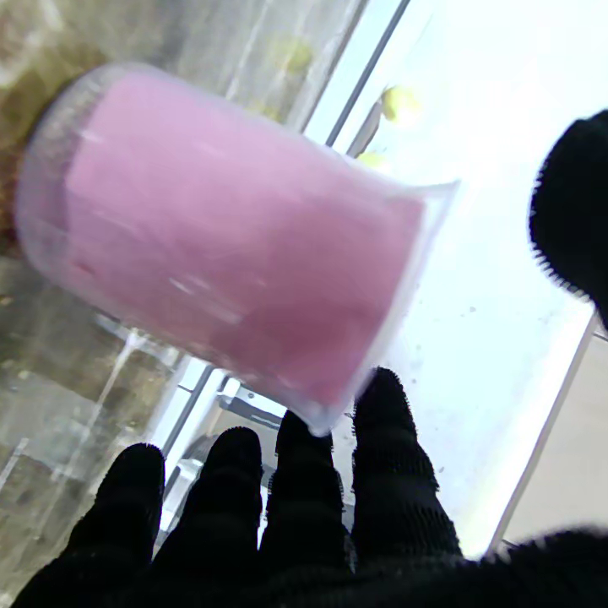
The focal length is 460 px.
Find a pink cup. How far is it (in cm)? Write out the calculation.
Position in the image: (243, 243)
Endpoints: (33, 140), (394, 323)
Size in the image = sqrt((394 - 33)^2 + (323 - 140)^2) = 405 px
Actual size: about 7.9 cm
Distance = focal length * actual size / size in the image = 460 * 7.9 / 405 = 9.0 cm
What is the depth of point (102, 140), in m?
0.089
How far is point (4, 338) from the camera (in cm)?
11.9
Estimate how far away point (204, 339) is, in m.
0.094
